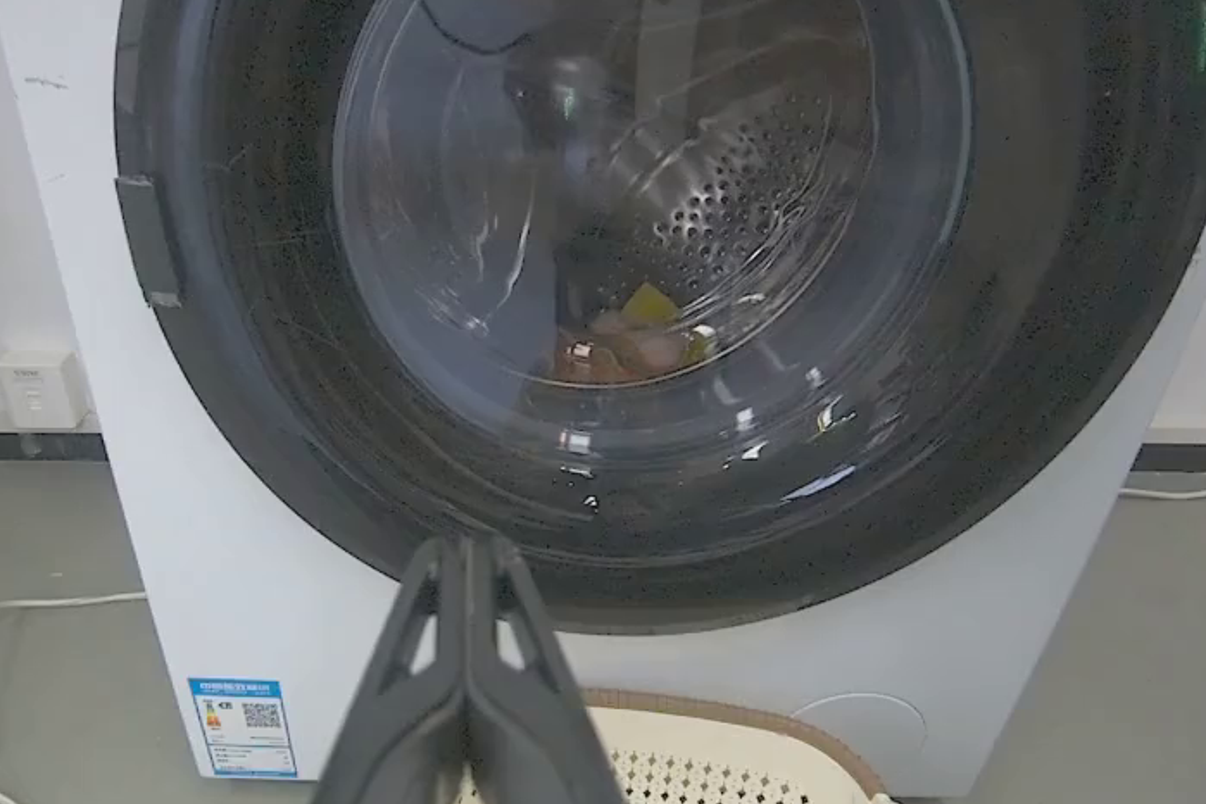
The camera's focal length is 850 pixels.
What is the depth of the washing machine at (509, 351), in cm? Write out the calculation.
Physical size ≈ 61.0 cm
Edge pixels: (81, 351), (1179, 351)
Size in the image = 1179 − 81 = 1098 px
Distance from the camera = focal length × physical size ÷ size in the image = 850 × 61.0 ÷ 1098 = 47.2 cm
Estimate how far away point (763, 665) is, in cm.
59.1
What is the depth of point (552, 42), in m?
0.41
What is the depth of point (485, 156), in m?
0.45
